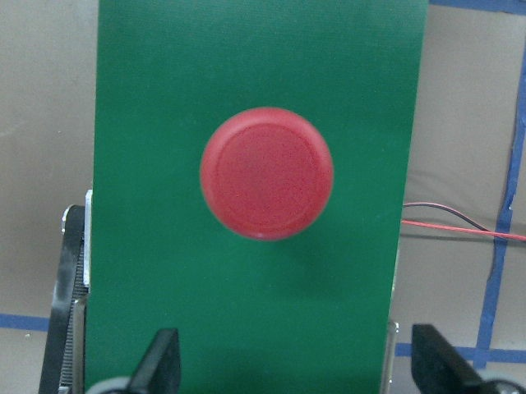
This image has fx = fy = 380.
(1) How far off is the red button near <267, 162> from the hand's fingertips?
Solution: 7.3 cm.
